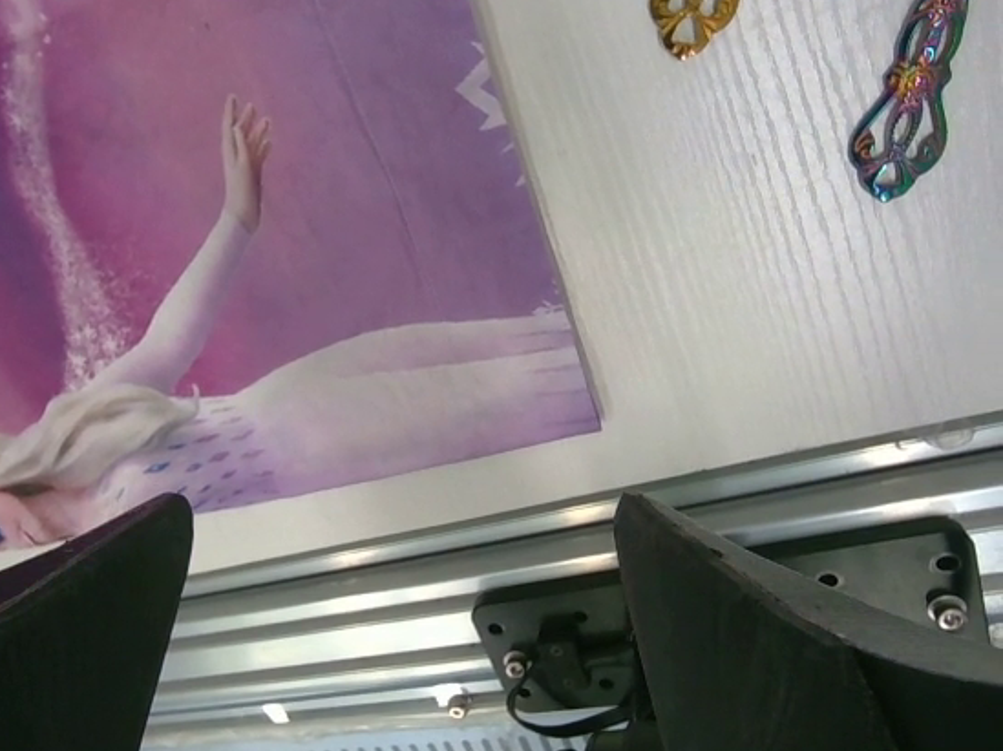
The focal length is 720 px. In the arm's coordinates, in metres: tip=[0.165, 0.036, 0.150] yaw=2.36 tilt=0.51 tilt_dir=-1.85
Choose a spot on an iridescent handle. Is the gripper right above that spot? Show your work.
Iridescent handle: at (907, 114)
Spot straight below the gripper: (499, 309)
Error right in the image ≈ 0.120 m
Error up in the image ≈ 0.072 m
Image right, in the arm's axes = (cos(yaw), sin(yaw)) = (cos(2.36), sin(2.36)) = (-0.710, 0.704)
Image up, in the arm's axes = (-sin(yaw), cos(yaw)) = (-0.704, -0.710)
Move = error right * image right + error up * image up = 0.120 * (-0.710, 0.704) + 0.072 * (-0.704, -0.710) = (-0.136, 0.033) m
Target = tip + move = (0.165, 0.036) + (-0.136, 0.033) = (0.029, 0.069) m
Length of the move = sqrt((-0.136)^2 + 0.033^2) = 0.140 m
Lined up (within 0.02 m)? 0.140 >= 0.02, so no
